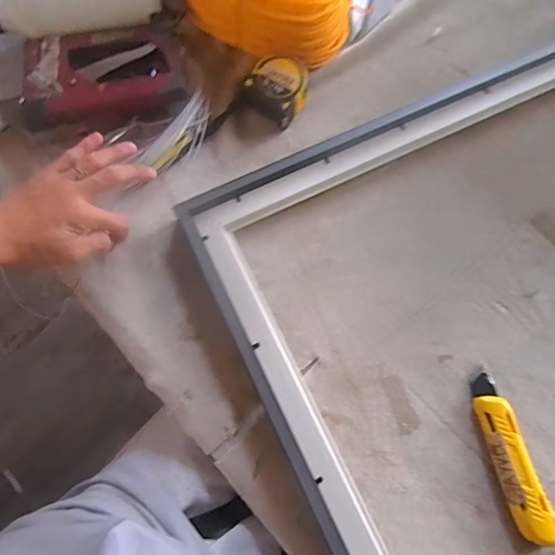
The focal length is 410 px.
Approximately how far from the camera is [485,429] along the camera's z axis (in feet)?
1.276

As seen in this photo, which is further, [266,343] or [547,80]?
[547,80]

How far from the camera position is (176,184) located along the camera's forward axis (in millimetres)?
454

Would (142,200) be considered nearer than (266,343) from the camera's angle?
No

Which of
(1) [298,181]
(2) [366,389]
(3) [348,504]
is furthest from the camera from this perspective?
(1) [298,181]

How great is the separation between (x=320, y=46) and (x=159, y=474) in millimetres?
486

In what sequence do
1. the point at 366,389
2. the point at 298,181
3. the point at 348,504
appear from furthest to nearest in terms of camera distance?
1. the point at 298,181
2. the point at 366,389
3. the point at 348,504

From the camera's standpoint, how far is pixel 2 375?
3.657 feet

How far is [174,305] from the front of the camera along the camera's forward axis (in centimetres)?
41.8

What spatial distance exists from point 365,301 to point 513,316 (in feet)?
0.499

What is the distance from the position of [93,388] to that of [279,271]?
0.883 m

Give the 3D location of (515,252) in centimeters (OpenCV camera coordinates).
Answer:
(25.6, -2.7, 44.3)

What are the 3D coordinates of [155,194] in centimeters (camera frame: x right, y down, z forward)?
(-13.3, -9.0, 44.6)

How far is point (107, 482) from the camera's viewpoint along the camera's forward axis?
40.6 cm

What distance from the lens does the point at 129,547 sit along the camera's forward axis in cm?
31.7

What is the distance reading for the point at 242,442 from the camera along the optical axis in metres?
0.383

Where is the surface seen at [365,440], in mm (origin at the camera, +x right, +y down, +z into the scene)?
(84, 154, 390)

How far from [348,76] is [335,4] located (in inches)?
3.09

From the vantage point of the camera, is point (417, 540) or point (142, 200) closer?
point (417, 540)

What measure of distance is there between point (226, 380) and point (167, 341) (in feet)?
0.232

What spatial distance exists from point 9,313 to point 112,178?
100.0cm

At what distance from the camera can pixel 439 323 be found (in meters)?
0.421

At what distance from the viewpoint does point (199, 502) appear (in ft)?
1.268
